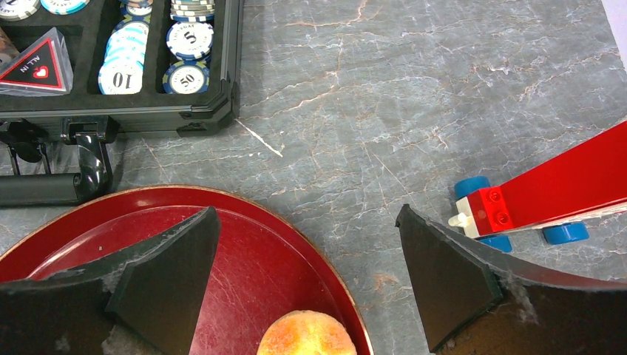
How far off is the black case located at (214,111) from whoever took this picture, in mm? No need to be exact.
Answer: 247 mm
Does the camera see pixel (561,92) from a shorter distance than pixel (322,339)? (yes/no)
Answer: no
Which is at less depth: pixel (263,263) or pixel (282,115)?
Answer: pixel (263,263)
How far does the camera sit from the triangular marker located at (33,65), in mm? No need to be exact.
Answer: 252 mm
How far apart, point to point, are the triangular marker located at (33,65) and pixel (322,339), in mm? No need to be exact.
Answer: 303 mm
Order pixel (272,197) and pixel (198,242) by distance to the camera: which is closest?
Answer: pixel (198,242)
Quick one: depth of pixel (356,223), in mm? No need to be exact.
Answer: 267 mm
